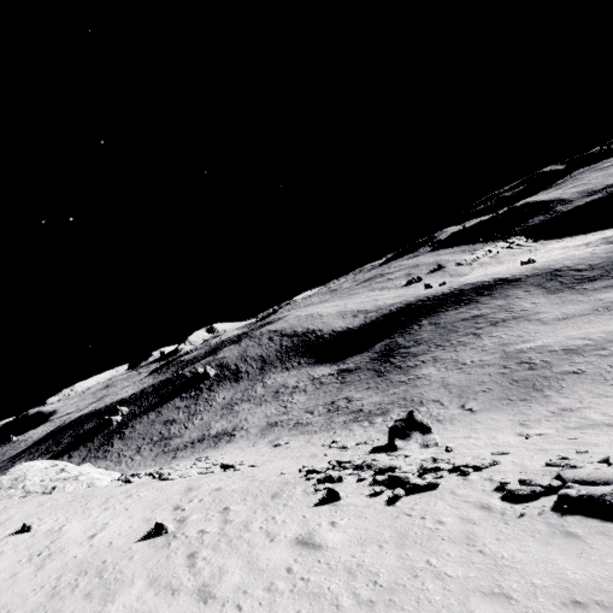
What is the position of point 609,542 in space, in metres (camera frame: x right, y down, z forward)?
(7.12, 5.54, 9.04)

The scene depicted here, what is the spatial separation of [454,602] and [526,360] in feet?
103

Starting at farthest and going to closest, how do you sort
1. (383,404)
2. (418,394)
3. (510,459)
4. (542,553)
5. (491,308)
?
(491,308), (383,404), (418,394), (510,459), (542,553)

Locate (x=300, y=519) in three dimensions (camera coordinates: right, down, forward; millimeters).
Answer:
(-181, 7719, 14219)

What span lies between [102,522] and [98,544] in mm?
3015

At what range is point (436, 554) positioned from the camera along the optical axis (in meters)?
10.1

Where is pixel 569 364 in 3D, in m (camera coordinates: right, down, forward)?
(21.07, 4.69, 30.49)

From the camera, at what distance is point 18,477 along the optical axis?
2828 cm

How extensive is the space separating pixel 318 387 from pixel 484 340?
29.2 m

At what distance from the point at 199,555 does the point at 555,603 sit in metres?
9.93

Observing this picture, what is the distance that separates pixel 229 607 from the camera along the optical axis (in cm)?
983

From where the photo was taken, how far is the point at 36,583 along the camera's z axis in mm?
12981

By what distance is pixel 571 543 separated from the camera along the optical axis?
9.32 meters

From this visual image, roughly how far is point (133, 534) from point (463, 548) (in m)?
12.6

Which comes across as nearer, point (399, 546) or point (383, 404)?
point (399, 546)

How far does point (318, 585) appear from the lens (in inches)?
392

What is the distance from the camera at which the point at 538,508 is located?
1142 centimetres

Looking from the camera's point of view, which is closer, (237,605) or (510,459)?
(237,605)

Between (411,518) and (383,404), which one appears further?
(383,404)

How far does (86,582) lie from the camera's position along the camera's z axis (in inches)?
491

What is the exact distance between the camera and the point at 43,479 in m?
28.4

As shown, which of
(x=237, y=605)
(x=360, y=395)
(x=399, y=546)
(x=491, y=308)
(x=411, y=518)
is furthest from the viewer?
(x=491, y=308)

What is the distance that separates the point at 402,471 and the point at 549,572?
8280 millimetres
